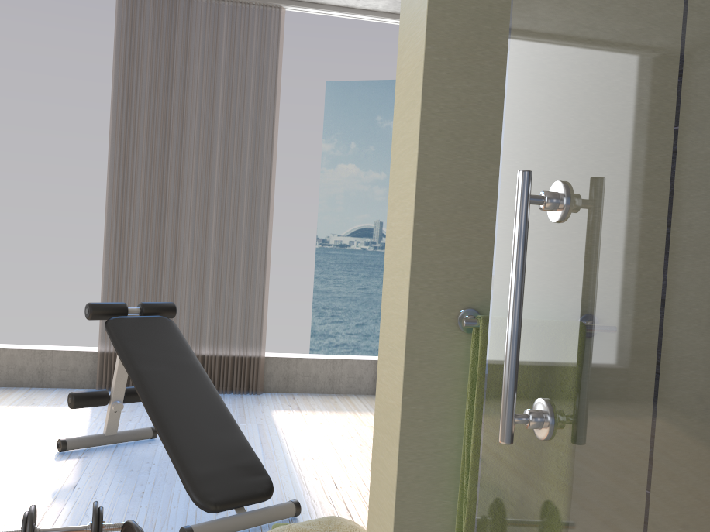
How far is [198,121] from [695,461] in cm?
456

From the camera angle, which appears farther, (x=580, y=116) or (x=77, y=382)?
(x=77, y=382)

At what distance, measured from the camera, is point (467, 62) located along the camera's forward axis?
1.23m

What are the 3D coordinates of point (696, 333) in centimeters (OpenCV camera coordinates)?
(26, 5, 53)

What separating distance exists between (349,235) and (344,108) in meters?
6.63

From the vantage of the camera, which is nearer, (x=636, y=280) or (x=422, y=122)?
(x=636, y=280)

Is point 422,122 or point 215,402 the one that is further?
point 215,402

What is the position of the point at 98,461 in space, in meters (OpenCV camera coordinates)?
(-1.21, 0.92, 3.22)

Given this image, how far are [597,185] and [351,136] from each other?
35507mm

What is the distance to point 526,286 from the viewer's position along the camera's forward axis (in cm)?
82

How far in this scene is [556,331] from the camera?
74 centimetres

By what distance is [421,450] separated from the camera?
4.07ft

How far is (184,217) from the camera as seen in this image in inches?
186

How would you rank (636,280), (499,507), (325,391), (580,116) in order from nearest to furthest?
1. (636,280)
2. (580,116)
3. (499,507)
4. (325,391)

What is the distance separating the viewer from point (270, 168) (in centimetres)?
485

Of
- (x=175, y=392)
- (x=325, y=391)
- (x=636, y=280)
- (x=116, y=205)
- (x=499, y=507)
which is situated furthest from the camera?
(x=325, y=391)

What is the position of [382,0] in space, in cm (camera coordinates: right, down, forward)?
(19, -180, 467)

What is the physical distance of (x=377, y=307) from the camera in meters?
35.1

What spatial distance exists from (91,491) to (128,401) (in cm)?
67

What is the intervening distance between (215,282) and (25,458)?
185cm

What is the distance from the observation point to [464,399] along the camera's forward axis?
1.25m

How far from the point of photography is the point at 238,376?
483 centimetres

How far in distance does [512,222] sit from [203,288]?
13.4 ft
